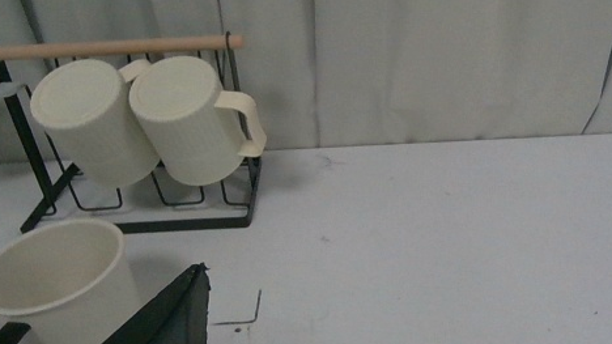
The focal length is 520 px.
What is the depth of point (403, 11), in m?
0.541
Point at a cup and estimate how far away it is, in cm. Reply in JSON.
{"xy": [187, 114], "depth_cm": 42.3}
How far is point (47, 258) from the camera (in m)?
0.392
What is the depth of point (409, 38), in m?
0.561
